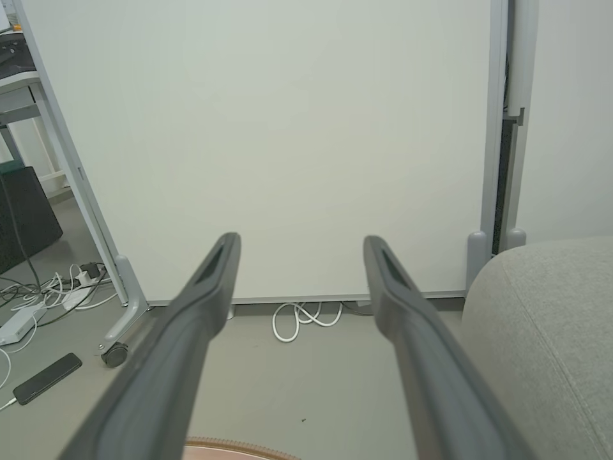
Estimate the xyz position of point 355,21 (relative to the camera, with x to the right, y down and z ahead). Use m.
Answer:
(0.091, -0.391, 0.578)

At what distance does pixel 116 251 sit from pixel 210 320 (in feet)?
3.239

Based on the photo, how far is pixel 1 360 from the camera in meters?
0.946

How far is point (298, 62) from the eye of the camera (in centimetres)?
62.3

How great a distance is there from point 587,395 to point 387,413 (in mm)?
441

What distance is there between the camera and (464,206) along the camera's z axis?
0.695m

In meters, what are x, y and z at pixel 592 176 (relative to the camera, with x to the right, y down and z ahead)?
(0.587, -0.109, 0.624)

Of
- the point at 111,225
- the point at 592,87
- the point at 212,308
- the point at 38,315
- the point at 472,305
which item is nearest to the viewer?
the point at 212,308

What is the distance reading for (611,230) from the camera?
0.664 metres

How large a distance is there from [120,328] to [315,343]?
0.552 metres

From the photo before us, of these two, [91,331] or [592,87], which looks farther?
[91,331]

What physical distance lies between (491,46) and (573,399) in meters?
0.581

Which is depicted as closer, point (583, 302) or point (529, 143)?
point (583, 302)

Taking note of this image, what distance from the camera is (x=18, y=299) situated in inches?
50.93

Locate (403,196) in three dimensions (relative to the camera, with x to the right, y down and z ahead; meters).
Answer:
(0.217, -0.075, 0.707)

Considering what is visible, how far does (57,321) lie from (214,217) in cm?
80.3

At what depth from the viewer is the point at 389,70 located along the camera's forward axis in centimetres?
60.5

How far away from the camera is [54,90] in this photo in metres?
0.726

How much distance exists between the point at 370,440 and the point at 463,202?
51.9 cm

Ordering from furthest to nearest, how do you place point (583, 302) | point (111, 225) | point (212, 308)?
point (111, 225), point (583, 302), point (212, 308)

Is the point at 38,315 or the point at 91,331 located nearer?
the point at 91,331

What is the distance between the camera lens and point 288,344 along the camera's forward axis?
2.709 feet

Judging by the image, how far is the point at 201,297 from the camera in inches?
3.13
